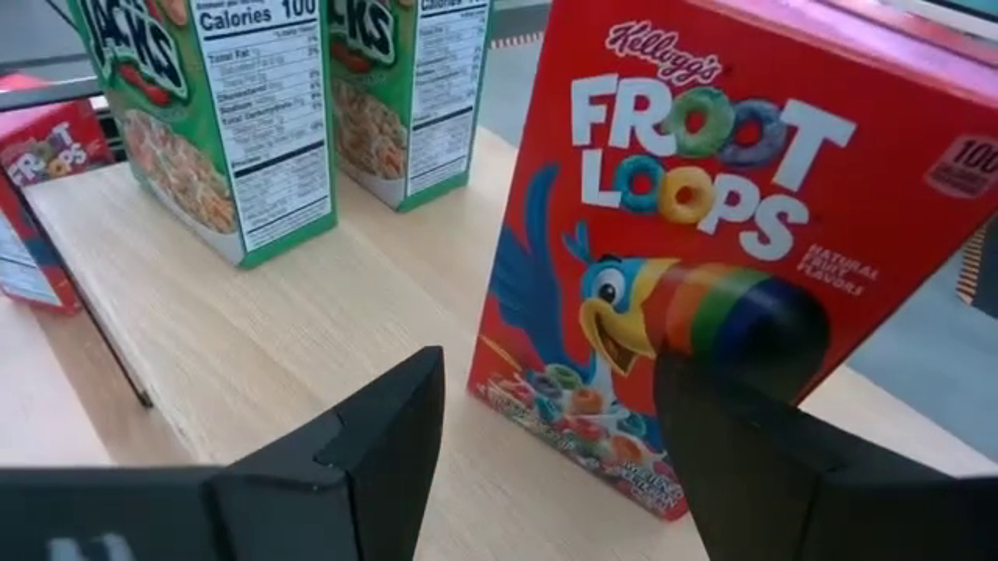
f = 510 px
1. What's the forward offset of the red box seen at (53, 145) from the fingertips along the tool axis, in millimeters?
About 189 millimeters along the axis.
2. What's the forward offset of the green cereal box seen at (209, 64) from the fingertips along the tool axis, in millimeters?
About 45 millimeters along the axis.
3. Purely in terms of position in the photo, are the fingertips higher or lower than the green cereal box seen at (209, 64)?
The fingertips are lower in the photo.
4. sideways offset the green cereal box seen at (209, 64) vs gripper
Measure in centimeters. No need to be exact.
Roughly 9 centimeters left for the green cereal box seen at (209, 64).
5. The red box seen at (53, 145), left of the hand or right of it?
My answer: left.
